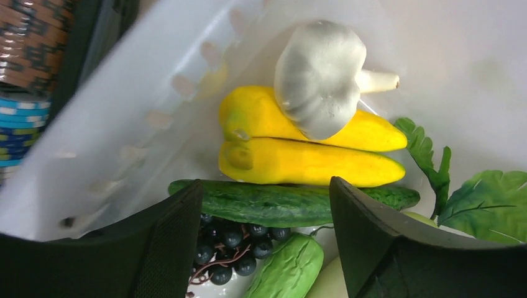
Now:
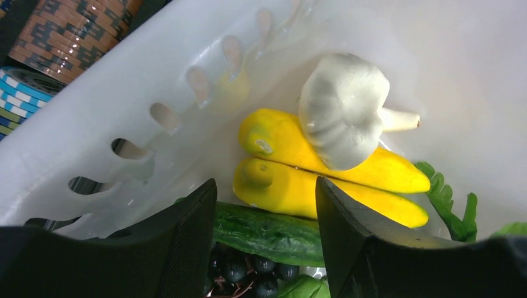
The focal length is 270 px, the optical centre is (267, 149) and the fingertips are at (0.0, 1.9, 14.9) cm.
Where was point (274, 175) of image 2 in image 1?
[255, 155]
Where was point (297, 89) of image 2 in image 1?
[275, 59]
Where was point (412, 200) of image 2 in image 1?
[391, 157]
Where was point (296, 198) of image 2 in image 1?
[281, 169]
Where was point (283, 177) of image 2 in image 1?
[264, 154]
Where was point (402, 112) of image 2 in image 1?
[381, 73]
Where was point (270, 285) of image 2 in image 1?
[266, 245]
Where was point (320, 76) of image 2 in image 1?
[293, 51]
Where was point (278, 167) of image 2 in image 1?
[258, 146]
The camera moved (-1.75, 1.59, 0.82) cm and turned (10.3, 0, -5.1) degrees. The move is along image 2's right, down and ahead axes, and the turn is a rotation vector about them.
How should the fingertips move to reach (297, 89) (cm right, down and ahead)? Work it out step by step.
In image 1: (275, 59)
Lens distortion: small
Corrected for the turn = (275, 59) rotated by (-10.3, 0, 5.1) degrees = (280, 111)
Disparity in y = 111 - 89 = 22 px
Pixels from centre = 111 - 149 = -38 px
Depth = (focal length · move down - pixels from centre · move ahead) / disparity = (270 · 1.59 - (-38) · 0.82) / 22 = (429.3 - (-31.16)) / 22 = 460.46 / 22 = 20.9 cm
Right of the camera = (x - centre x) · depth / focal length = (297 - 267) · 20.9 / 270 = 2.3 cm
Down from the camera = (y - centre y) · depth / focal length = (89 - 149) · 20.9 / 270 = -4.6 cm
Offset = (right, down, depth) - fingertips = (2.3, -4.6, 20.9) - (0.0, 1.9, 14.9) = (2.3, -6.5, 6.0) cm
If I closed now, would that point be between the fingertips? no
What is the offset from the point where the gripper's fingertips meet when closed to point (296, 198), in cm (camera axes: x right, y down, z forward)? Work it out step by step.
In image 1: (281, 169)
Lens distortion: small
Corrected for the turn = (281, 169) rotated by (-10.3, 0, 5.1) degrees = (277, 220)
Disparity in y = 220 - 198 = 22 px
Pixels from centre = 220 - 149 = 71 px
Depth = (focal length · move down - pixels from centre · move ahead) / disparity = (270 · 1.59 - 71 · 0.82) / 22 = (429.3 - 58.22) / 22 = 371.08 / 22 = 16.9 cm
Right of the camera = (x - centre x) · depth / focal length = (296 - 267) · 16.9 / 270 = 1.8 cm
Down from the camera = (y - centre y) · depth / focal length = (198 - 149) · 16.9 / 270 = 3.1 cm
Offset = (right, down, depth) - fingertips = (1.8, 3.1, 16.9) - (0.0, 1.9, 14.9) = (1.8, 1.2, 2.0) cm
If I closed now, would that point be between the fingertips? no
